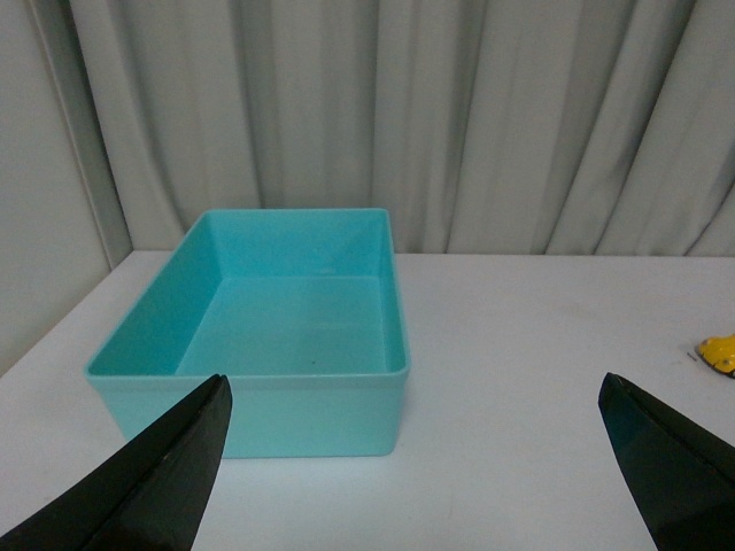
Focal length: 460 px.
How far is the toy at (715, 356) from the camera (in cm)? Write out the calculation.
Physical size: about 3.6 cm
Endpoints: (715, 336), (715, 370)
Size in pixels = 370 - 336 = 34 px
Distance = focal length * physical size / size in pixels = 460 * 3.6 / 34 = 48.7 cm
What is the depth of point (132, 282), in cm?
65.3
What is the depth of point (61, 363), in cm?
49.7
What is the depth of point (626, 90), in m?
0.550
